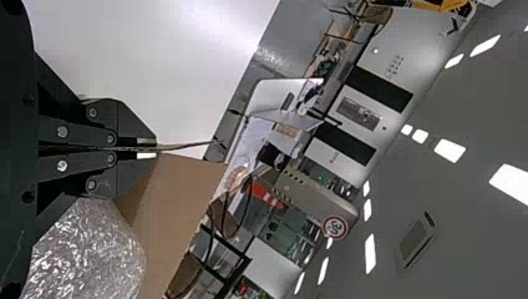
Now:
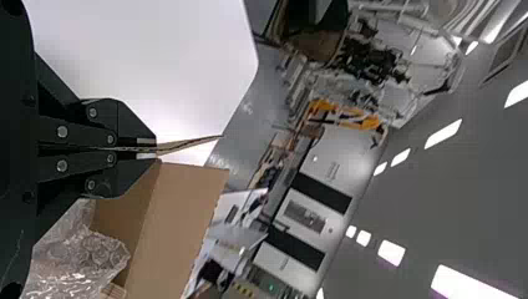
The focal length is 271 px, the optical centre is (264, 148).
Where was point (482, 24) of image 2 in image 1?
out of view
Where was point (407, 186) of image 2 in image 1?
[486, 80]
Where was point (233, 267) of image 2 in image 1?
[289, 151]
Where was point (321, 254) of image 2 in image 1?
[372, 150]
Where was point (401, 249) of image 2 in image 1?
[461, 148]
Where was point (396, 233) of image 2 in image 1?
[456, 131]
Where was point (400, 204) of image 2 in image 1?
[471, 101]
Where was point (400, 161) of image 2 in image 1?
[482, 50]
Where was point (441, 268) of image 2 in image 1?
[506, 168]
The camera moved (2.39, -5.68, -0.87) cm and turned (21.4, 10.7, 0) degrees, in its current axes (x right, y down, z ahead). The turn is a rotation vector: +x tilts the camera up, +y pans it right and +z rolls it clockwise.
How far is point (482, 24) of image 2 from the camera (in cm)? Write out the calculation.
In image 1: out of view, so can't triangulate
Depth by eye ≈ 402.1 cm
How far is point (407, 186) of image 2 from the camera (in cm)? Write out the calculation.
In image 1: (486, 80)
Lens distortion: small
With the camera's turn undone = (486, 80) rotated by (-21.4, -10.7, 0) degrees = (408, 185)
Shift in x = 408 − 407 = 1 px, too small to triangulate
Depth by eye ≈ 579.2 cm
